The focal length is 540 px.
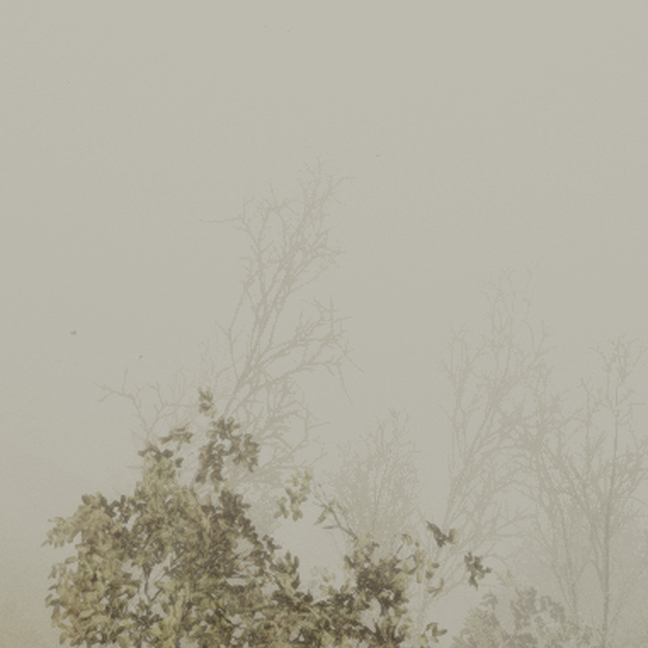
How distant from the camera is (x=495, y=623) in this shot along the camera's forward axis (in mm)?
12799

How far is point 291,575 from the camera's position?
567 centimetres

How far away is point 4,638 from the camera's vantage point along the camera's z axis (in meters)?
12.1

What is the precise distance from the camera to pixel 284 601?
17.8ft

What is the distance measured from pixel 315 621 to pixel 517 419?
48.8 feet

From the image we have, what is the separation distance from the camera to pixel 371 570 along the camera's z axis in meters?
5.97

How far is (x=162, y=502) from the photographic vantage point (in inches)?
209

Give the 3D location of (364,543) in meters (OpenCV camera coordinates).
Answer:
(0.47, 2.38, 6.07)

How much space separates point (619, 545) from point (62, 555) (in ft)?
106

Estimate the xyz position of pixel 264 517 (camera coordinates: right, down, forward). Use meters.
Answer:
(-2.02, 6.87, 19.98)

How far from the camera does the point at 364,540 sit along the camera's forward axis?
6.10 metres

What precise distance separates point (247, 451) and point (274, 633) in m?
2.45

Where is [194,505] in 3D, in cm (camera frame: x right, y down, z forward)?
(-116, 166, 518)
